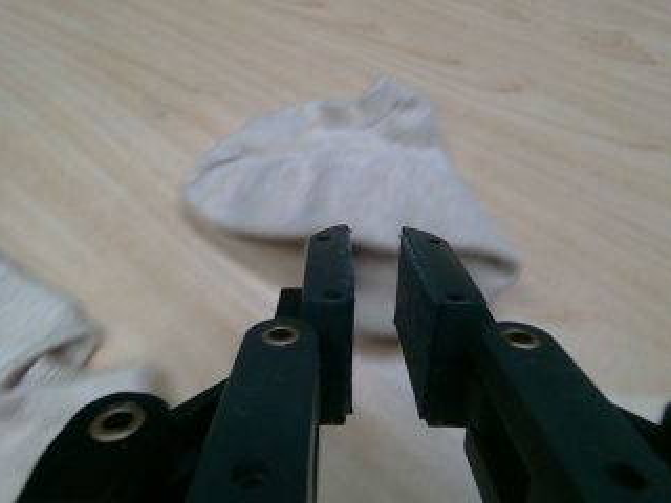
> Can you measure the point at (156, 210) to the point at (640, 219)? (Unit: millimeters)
~186 millimeters.
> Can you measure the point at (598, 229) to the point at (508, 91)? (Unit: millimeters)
~82 millimeters.
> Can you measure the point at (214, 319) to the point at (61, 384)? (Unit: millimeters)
~46 millimeters.
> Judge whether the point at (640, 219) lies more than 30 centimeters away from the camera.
No.
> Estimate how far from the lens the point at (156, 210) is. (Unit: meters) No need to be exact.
~0.17 meters.
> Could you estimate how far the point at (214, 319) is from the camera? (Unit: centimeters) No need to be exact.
~15 centimeters.
